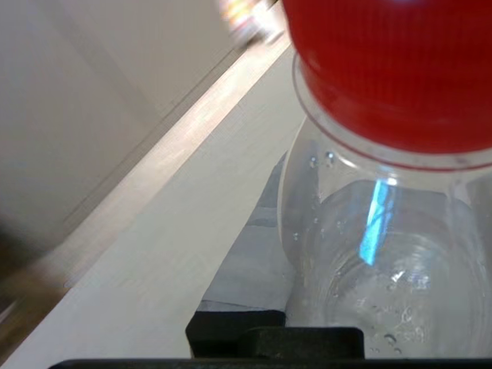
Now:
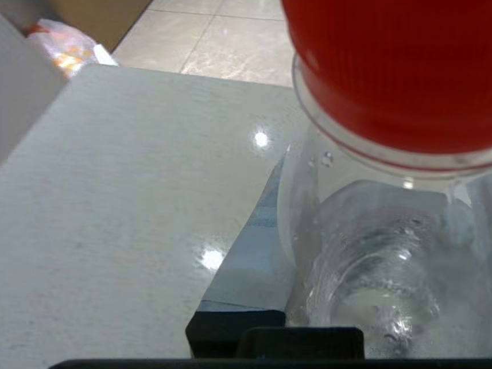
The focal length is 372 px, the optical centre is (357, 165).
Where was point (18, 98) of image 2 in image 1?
[187, 39]
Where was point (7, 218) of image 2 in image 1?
[252, 126]
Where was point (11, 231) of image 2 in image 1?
[255, 138]
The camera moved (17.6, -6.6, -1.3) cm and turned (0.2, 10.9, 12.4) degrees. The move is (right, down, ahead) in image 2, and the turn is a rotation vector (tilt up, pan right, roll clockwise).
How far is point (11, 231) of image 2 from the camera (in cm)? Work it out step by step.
In image 1: (255, 138)
Lens distortion: too large to triangulate
Estimated depth ≈ 38.2 cm
